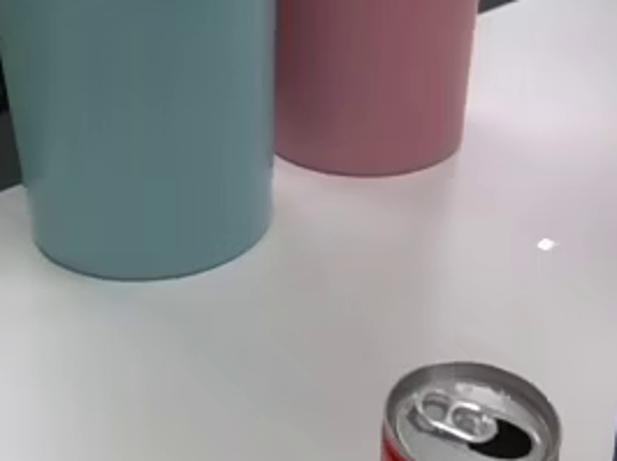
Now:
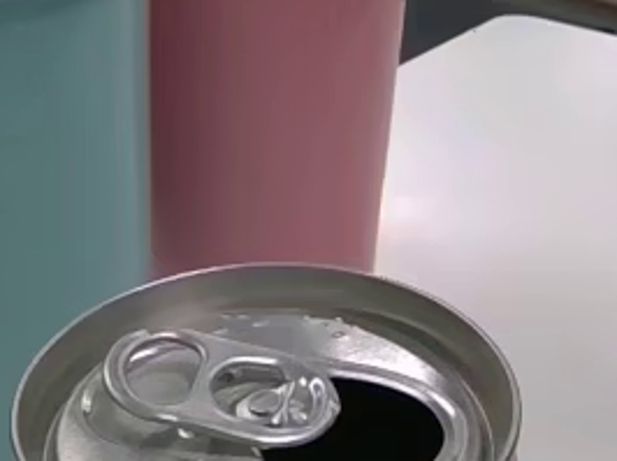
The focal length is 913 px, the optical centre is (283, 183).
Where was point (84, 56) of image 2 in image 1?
out of view
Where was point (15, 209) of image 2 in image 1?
[175, 35]
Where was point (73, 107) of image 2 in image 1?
out of view
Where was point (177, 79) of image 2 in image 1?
out of view
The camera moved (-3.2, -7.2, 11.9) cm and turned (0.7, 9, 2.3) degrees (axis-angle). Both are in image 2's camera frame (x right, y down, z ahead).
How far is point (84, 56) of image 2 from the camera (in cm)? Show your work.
Match in image 1: out of view, so can't triangulate
Estimated depth ~ 30.5 cm
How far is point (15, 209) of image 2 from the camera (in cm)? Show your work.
Match in image 1: (175, 35)
Lens distortion: small
With the camera's turn undone = (175, 35) rotated by (-0.7, -9, -2.3) degrees = (20, 49)
Parallax in y = 49 - 209 = -160 px
Pixels from centre = 49 - 183 = -134 px
Depth = (focal length * move down - pixels from centre * move ahead) / parallax = (913 * (-7.2) - (-134) * 11.9) / (-160) = (-6573.6 - (-1594.6)) / (-160) = -4979 / (-160) = 31.1 cm
